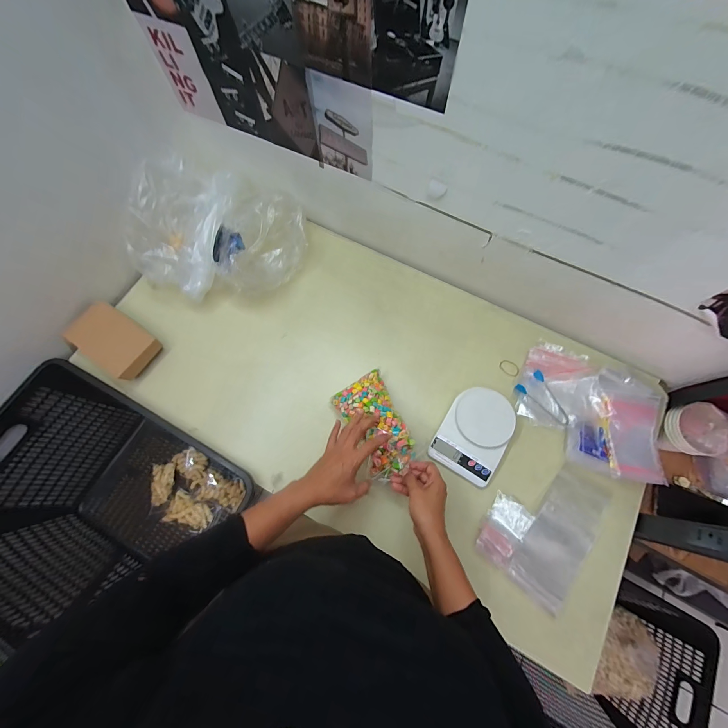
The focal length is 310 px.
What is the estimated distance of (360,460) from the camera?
49.5 cm

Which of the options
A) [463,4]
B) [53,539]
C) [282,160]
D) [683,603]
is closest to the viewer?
[463,4]

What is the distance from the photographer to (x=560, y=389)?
0.641 metres

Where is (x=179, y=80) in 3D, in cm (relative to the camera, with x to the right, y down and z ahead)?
(-36.8, -56.7, 62.1)

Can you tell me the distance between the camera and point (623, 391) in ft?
2.028

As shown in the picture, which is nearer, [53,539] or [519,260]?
[519,260]

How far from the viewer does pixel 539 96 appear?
37.2 centimetres

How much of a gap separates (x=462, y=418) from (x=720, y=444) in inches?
19.72

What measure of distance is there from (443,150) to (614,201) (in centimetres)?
25.3

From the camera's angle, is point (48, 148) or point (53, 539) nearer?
point (48, 148)

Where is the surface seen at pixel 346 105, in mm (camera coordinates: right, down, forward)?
(-28, -420, 505)

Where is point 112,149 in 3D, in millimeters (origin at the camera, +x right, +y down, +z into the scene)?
(-504, -430, 624)

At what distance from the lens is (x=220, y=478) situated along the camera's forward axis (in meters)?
0.870

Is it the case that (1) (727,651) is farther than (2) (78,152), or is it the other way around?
(1) (727,651)

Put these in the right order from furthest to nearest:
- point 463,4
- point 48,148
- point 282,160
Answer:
point 282,160, point 48,148, point 463,4

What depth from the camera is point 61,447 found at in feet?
2.578

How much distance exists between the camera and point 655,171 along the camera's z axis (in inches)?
14.79

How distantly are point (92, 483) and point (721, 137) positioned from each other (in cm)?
139.2

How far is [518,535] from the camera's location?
1.813 feet

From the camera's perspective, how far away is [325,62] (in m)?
0.462

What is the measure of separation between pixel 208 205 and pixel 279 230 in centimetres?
18.3

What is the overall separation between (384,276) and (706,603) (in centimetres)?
155.7

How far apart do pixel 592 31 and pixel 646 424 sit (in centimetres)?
62.4
